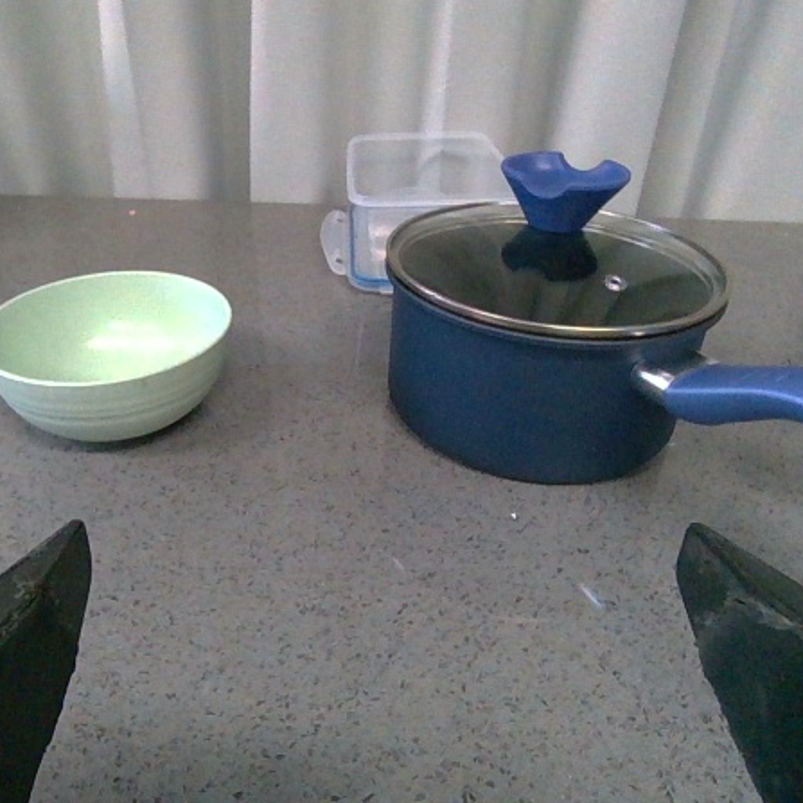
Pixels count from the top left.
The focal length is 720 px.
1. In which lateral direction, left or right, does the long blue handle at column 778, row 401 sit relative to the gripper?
Right, I think.
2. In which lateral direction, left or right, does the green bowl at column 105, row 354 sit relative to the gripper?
Left, I think.
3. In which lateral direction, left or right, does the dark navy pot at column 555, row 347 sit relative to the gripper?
Right, I think.
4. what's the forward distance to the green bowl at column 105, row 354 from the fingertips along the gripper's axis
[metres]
Still 0.304m.
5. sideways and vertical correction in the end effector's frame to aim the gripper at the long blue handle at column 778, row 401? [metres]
You'd move 0.160m to the right and 0.065m down.
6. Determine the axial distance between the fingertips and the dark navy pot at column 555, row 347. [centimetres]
I'd say 19.2cm.
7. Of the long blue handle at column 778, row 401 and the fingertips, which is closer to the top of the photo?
The long blue handle at column 778, row 401 is closer to the top edge than the fingertips.
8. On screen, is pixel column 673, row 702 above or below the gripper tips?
Pixel column 673, row 702 appears below the gripper tips in the image.
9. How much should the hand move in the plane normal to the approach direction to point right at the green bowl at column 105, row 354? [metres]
It's 0.133m to the left and 0.132m down.
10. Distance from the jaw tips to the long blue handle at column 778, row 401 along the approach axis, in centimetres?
14.2cm more.
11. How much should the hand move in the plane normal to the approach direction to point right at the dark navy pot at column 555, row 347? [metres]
Go 0.094m to the right and 0.069m down.
